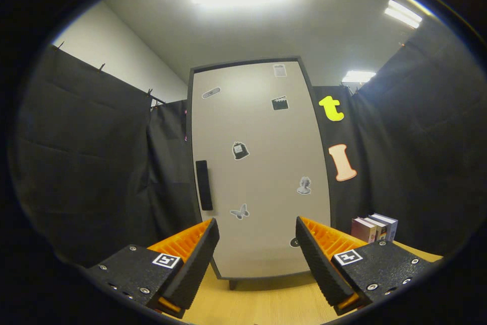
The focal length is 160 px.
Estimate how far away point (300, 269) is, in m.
0.353
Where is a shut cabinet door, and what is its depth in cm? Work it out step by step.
Position in the image: (264, 224)
Opposite edges: (197, 176), (325, 161)
Size in pixels = sqrt((325 - 197)^2 + (176 - 161)^2) = 129 px
Physical size: about 33.2 cm
Distance = focal length * physical size / size in pixels = 160 * 33.2 / 129 = 41.2 cm
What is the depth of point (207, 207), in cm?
38.1
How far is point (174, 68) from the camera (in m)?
2.343
